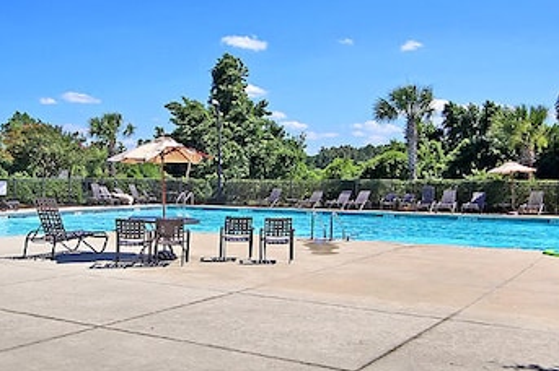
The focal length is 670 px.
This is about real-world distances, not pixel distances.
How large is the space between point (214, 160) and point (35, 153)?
1025cm

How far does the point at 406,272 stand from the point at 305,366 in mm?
5427

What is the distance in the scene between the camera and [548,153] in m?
32.2

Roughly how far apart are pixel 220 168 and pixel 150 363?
29.1 m

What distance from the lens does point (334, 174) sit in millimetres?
36042

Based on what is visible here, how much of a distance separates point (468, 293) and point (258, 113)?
35545 mm

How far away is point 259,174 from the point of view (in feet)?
126

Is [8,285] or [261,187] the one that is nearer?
[8,285]

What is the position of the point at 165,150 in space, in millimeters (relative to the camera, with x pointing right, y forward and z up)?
(-2264, 13081, 693)

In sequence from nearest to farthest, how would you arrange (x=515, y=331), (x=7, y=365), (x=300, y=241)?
(x=7, y=365)
(x=515, y=331)
(x=300, y=241)

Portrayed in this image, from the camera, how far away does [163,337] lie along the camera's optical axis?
5637 millimetres

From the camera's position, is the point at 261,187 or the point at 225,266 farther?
the point at 261,187

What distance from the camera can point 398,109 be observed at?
33.2m

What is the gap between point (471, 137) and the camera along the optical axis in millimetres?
35744

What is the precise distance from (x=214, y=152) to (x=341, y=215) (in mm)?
12109

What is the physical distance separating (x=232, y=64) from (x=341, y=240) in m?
27.4

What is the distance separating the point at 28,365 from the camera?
4692mm

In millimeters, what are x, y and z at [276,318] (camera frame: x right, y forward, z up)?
(-42, 6626, -1307)

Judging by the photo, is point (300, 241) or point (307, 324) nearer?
point (307, 324)

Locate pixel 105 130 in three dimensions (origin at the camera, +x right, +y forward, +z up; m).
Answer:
(-13.03, 48.91, 4.08)

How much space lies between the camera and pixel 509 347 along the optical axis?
18.6 ft

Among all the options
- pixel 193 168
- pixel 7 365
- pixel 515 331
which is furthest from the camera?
pixel 193 168

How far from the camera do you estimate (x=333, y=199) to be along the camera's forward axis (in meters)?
29.2
